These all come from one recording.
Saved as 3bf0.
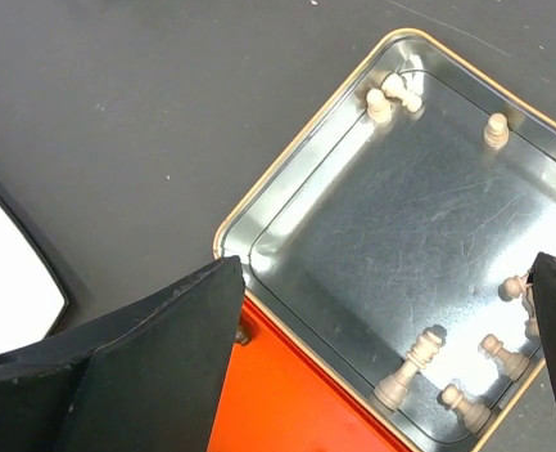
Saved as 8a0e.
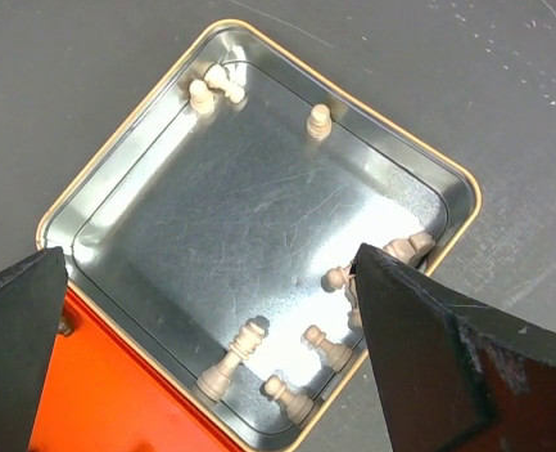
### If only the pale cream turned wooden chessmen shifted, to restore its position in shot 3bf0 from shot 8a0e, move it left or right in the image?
right

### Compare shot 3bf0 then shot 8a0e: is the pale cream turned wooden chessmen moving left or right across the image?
left

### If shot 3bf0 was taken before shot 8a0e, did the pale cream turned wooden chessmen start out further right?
yes

